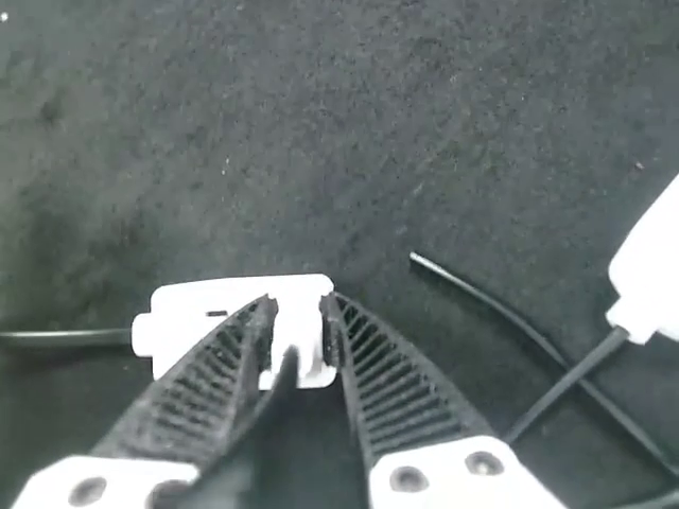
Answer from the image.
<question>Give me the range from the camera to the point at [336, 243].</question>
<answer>approx. 14.6 cm</answer>
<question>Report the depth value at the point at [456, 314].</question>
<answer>approx. 14.0 cm</answer>
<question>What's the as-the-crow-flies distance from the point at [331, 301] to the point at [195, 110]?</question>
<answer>approx. 7.8 cm</answer>
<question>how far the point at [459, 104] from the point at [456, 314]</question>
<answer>approx. 6.3 cm</answer>
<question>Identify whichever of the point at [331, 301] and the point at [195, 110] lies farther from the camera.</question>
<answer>the point at [195, 110]</answer>
